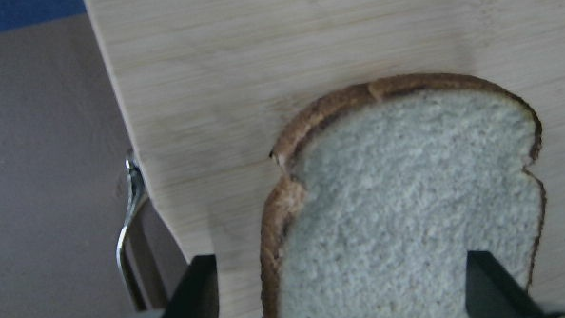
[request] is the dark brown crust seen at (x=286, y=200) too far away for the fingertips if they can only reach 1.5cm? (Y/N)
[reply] Y.
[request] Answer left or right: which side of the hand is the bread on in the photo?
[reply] right
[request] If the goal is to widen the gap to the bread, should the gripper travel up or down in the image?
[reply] down
